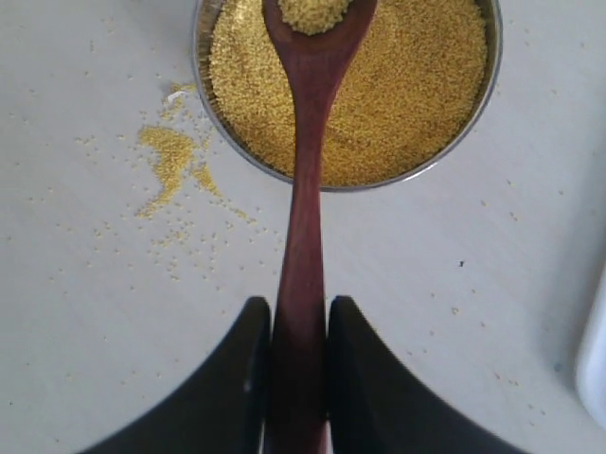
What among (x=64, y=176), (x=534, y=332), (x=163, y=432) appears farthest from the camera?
(x=64, y=176)

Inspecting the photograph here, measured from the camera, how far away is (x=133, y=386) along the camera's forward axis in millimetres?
282

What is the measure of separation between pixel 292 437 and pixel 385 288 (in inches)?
7.38

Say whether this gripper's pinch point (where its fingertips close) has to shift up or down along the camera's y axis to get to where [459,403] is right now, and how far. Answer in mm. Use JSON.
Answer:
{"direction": "down", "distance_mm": 80}

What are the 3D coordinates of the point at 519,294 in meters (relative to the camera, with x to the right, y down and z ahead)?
(0.124, 0.050, 0.267)

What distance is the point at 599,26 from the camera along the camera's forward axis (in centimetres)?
26.9

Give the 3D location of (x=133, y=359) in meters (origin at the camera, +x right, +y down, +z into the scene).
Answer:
(-0.101, 0.092, 0.283)

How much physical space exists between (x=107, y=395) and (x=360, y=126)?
0.716 feet

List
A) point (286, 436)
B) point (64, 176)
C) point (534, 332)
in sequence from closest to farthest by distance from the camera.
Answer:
point (286, 436) < point (534, 332) < point (64, 176)

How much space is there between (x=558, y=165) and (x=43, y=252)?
0.310 metres

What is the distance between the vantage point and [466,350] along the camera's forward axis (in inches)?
10.57

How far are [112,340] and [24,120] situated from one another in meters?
0.147

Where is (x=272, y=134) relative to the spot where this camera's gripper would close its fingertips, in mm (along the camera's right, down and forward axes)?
(-14, -68, 109)

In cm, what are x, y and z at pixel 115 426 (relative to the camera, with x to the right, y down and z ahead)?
(-11.1, 13.1, 28.2)

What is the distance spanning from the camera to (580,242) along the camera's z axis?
266mm

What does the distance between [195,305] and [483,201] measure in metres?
0.180

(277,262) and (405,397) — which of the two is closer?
(405,397)

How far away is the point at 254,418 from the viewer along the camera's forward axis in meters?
0.076

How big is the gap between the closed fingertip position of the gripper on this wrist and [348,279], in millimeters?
158

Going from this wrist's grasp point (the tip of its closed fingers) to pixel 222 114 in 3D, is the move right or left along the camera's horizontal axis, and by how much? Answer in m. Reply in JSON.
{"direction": "left", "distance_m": 0.038}

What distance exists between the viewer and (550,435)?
26.3 centimetres

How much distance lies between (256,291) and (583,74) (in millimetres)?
227

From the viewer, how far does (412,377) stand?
81 millimetres

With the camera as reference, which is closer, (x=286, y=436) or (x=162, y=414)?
(x=162, y=414)

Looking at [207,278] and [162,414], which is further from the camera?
[207,278]

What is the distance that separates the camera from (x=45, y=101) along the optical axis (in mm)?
292

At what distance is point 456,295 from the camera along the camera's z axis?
27.0cm
